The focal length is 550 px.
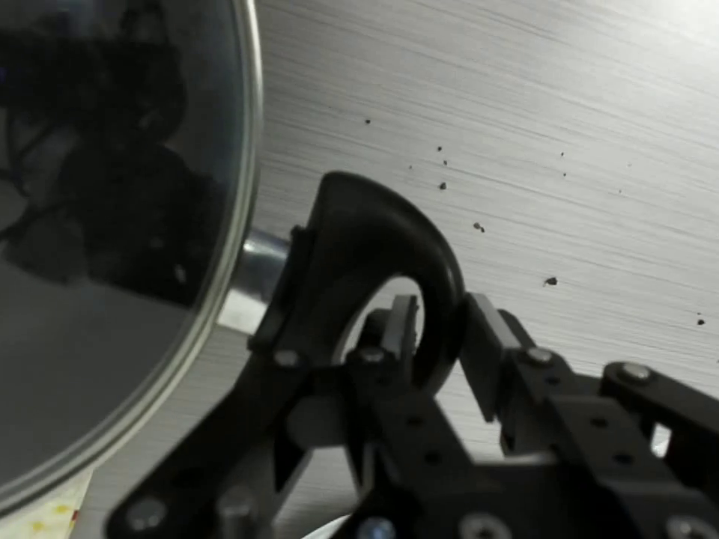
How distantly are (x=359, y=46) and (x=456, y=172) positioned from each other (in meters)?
0.072

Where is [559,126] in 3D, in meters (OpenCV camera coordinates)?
(0.094, -0.068, 0.264)

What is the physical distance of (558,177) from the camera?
27.2 cm

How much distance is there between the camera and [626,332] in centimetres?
31.1

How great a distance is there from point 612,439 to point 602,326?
9.02 inches

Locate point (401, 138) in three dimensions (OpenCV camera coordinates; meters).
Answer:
(0.019, -0.059, 0.251)

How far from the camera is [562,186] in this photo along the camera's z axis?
0.275 m

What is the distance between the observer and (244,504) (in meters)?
0.086

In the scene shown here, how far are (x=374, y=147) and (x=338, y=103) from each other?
0.025m

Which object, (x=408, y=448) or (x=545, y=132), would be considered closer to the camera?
(x=408, y=448)

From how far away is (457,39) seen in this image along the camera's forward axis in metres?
0.242

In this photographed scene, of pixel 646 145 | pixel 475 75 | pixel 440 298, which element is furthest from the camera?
pixel 646 145

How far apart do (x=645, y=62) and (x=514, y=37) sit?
0.220ft

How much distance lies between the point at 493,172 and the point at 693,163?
0.106 metres

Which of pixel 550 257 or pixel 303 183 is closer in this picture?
pixel 303 183

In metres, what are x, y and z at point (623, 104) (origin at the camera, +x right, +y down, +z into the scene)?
(0.125, -0.078, 0.267)

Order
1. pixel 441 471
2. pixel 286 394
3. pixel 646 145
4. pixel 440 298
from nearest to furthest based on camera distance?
pixel 441 471
pixel 286 394
pixel 440 298
pixel 646 145

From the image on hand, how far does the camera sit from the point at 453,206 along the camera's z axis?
0.267 meters

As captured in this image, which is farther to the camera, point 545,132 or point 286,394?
point 545,132

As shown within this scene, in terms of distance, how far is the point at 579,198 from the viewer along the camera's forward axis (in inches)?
10.97

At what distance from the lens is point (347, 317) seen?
6.55 inches

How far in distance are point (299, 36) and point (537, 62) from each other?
0.108 meters

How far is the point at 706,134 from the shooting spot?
11.08 inches
